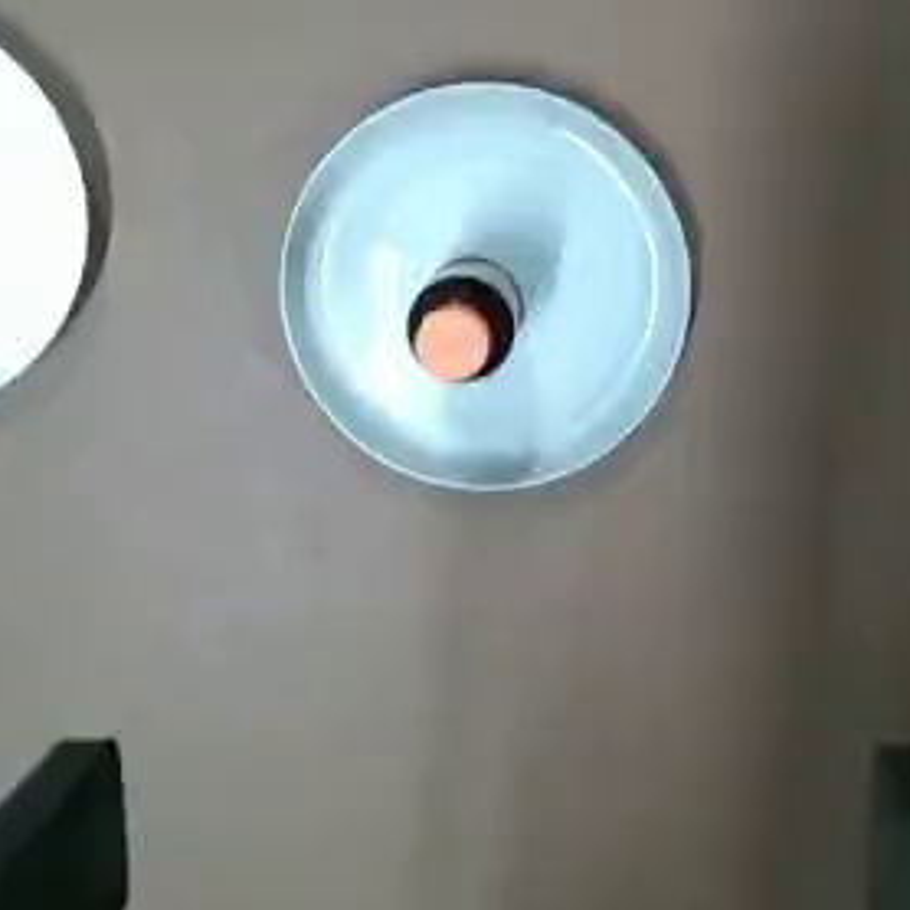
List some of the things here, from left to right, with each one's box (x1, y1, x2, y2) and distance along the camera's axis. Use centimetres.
1. white round plate: [282, 82, 691, 491], 57.5 cm
2. small bottle: [409, 259, 524, 386], 48.8 cm

